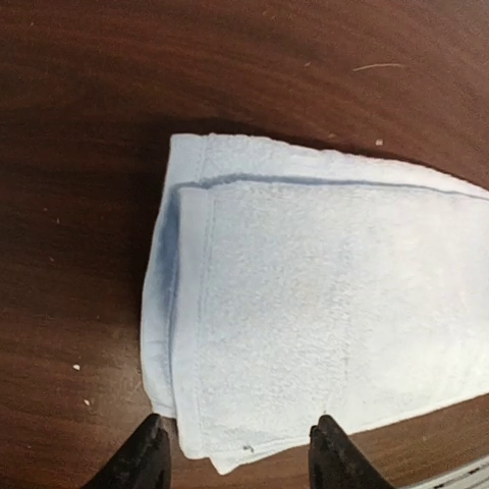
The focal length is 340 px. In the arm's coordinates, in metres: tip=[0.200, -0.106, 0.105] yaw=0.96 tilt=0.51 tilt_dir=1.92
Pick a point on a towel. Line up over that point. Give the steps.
Towel: pixel (350, 287)
Where the gripper would land: (191, 354)
Error right in the image ~ 0.099 m
Error up in the image ~ 0.031 m
Image right, in the arm's axes = (cos(yaw), sin(yaw)) = (cos(0.96), sin(0.96)) = (0.574, 0.819)
Image up, in the arm's axes = (-sin(yaw), cos(yaw)) = (-0.819, 0.574)
Move = error right * image right + error up * image up = 0.099 * (0.574, 0.819) + 0.031 * (-0.819, 0.574) = (0.031, 0.099) m
Target = tip + move = (0.200, -0.106) + (0.031, 0.099) = (0.231, -0.007) m
Length of the move = sqrt(0.031**2 + 0.099**2) = 0.104 m
Lined up already (within 0.02 m)? 0.104 >= 0.02, so no
